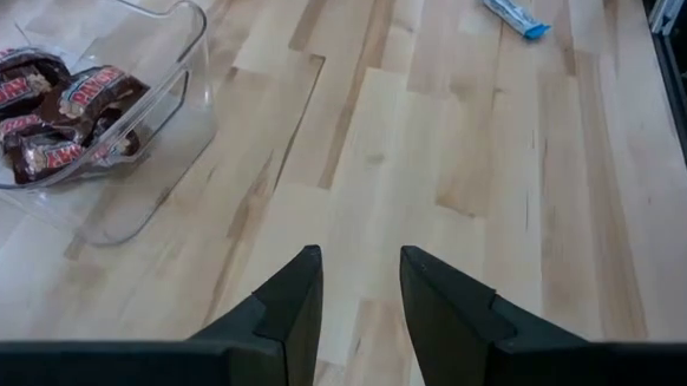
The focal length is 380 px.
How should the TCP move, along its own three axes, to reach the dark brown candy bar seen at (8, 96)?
271 mm to the left, 26 mm up, 220 mm forward
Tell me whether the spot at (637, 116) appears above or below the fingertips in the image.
above
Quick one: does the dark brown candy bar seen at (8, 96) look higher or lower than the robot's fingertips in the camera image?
higher
